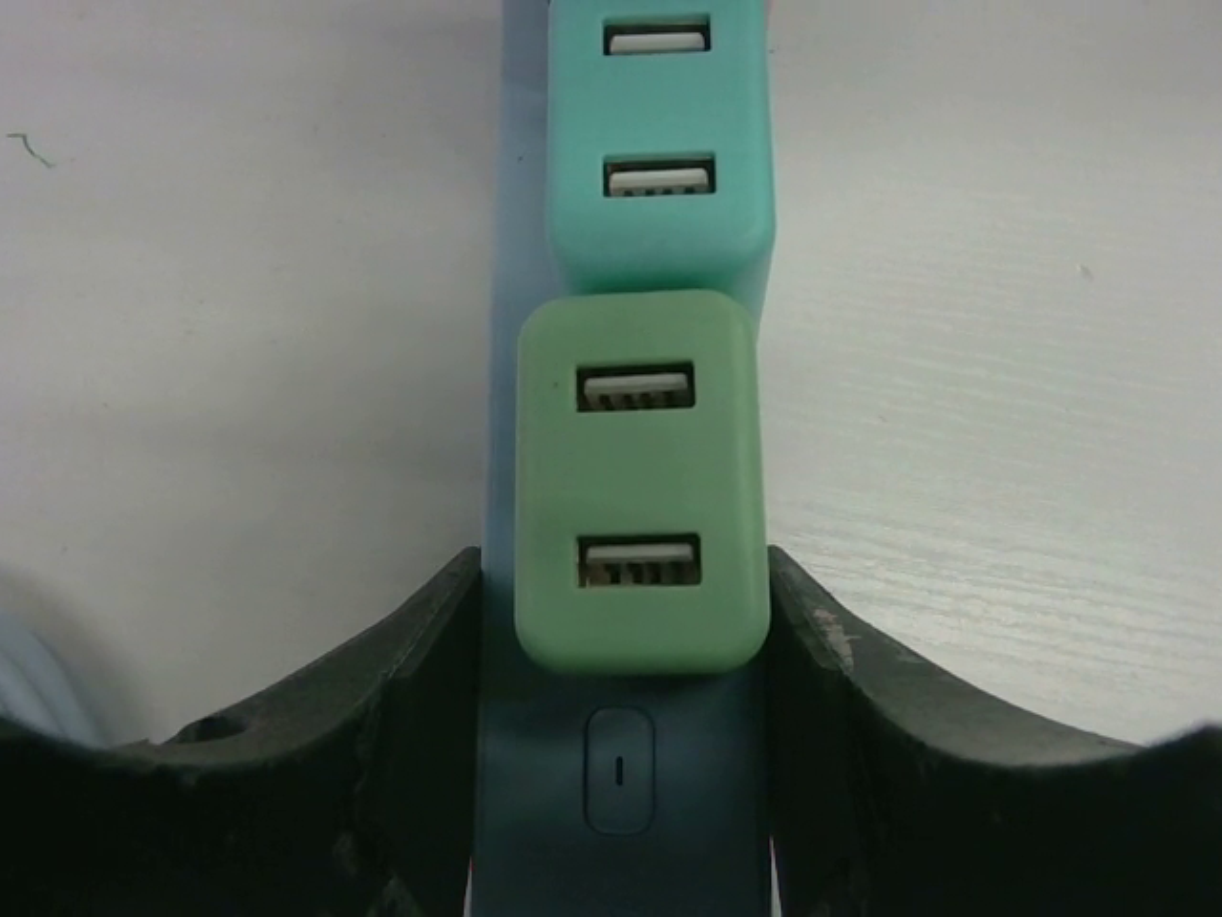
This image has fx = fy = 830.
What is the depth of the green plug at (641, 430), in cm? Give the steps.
Actual size ≈ 4.0 cm
Edges: (641, 293), (641, 673)
Size in pixels = 673 − 293 = 380 px
Distance from the camera = focal length × actual size / size in pixels = 830 × 4.0 / 380 = 8.7 cm
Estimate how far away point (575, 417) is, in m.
0.087
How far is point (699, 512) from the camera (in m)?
0.084
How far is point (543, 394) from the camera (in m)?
0.088
